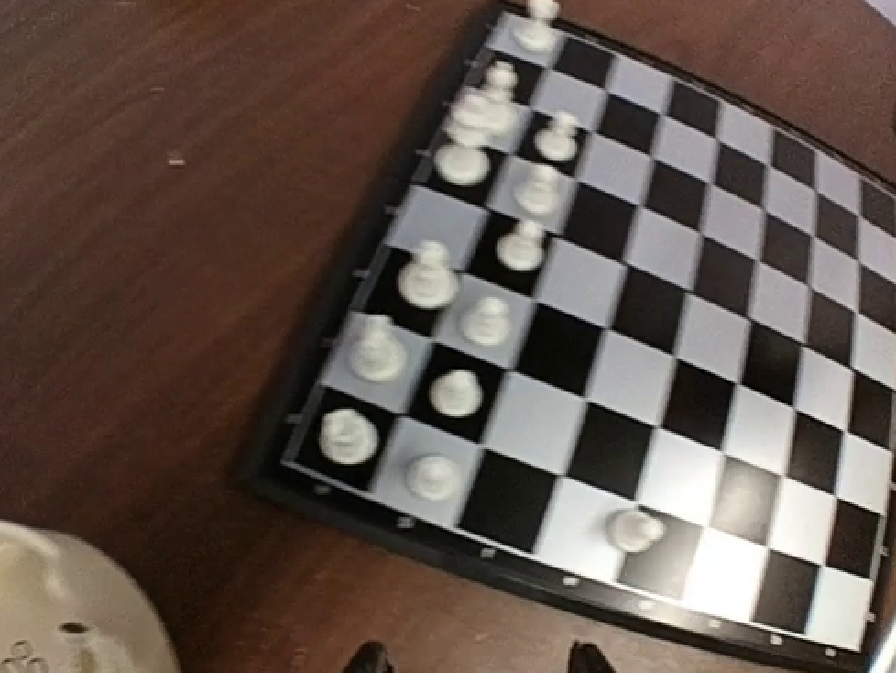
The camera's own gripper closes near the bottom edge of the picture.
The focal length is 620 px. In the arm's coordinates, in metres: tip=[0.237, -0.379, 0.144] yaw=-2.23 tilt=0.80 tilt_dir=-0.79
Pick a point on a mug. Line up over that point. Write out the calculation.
Mug: at (24, 655)
Spot straight below the gripper: (432, 619)
Error right in the picture ~ -0.162 m
Error up in the picture ~ -0.032 m
Picture right, in the arm's axes = (cos(yaw), sin(yaw)) = (cos(-2.23), sin(-2.23)) = (-0.612, -0.790)
Picture up, in the arm's axes = (-sin(yaw), cos(yaw)) = (0.790, -0.612)
Move = error right * picture right + error up * picture up = -0.162 * (-0.612, -0.790) + (-0.032) * (0.790, -0.612) = (0.074, 0.148) m
Target = tip + move = (0.237, -0.379) + (0.074, 0.148) = (0.311, -0.231) m
Distance to move = sqrt(0.074**2 + 0.148**2) = 0.165 m
Lined up to begin with (within 0.02 m)? 0.165 >= 0.02, so no
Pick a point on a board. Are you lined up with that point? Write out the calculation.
Board: at (700, 369)
Spot straight below the gripper: (432, 619)
Error right in the picture ~ 0.107 m
Error up in the picture ~ 0.098 m
Picture right, in the arm's axes = (cos(yaw), sin(yaw)) = (cos(-2.23), sin(-2.23)) = (-0.612, -0.790)
Picture up, in the arm's axes = (-sin(yaw), cos(yaw)) = (0.790, -0.612)
Move = error right * picture right + error up * picture up = 0.107 * (-0.612, -0.790) + 0.098 * (0.790, -0.612) = (0.012, -0.145) m
Target = tip + move = (0.237, -0.379) + (0.012, -0.145) = (0.249, -0.524) m
Distance to move = sqrt(0.012**2 + (-0.145)**2) = 0.145 m
Lined up (within 0.02 m)? 0.145 >= 0.02, so no
